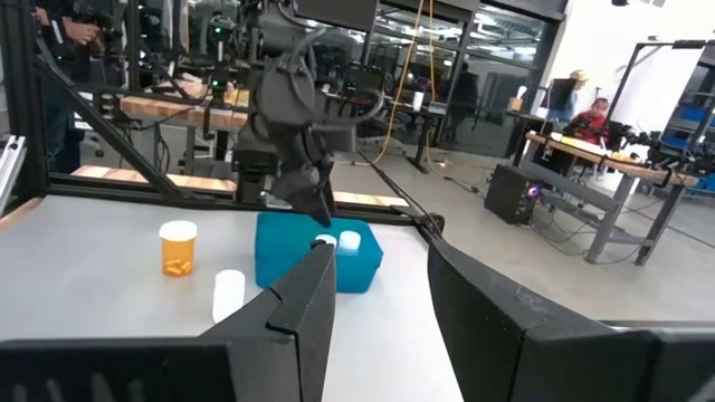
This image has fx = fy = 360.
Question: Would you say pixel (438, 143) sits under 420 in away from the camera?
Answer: Yes

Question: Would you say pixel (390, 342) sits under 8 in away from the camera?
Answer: No

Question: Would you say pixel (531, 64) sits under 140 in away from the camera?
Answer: No

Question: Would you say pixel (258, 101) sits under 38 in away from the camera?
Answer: Yes

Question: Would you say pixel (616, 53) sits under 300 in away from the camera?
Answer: Yes

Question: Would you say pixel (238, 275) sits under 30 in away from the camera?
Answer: Yes

